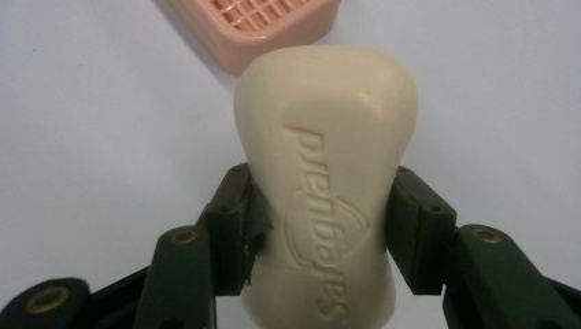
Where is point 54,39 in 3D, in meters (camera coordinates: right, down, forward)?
(-0.133, -0.071, 0.167)

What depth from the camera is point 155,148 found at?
0.536 feet

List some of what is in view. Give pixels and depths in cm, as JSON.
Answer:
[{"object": "white counter", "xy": [103, 124], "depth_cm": 16.2}, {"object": "pink soap dish", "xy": [274, 23], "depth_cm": 15.3}]

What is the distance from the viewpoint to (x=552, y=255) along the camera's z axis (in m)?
0.186

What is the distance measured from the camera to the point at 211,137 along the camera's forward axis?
0.168 metres

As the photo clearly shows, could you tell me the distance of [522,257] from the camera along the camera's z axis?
0.199 feet

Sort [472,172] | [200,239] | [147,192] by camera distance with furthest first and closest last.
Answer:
[472,172] > [147,192] > [200,239]

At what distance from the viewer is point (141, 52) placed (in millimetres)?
172

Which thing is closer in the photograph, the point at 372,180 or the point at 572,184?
the point at 372,180

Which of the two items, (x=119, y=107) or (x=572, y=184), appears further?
(x=572, y=184)

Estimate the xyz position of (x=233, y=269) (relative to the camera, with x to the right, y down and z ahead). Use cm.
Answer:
(-1.4, 2.6, 7.3)

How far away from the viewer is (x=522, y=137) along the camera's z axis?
0.198 m

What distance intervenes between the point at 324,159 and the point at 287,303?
0.140 ft

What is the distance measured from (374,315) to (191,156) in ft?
0.400

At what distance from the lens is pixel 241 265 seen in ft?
0.243

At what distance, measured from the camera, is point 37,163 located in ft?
0.508

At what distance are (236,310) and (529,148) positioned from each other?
211 millimetres

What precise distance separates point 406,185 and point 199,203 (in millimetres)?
114
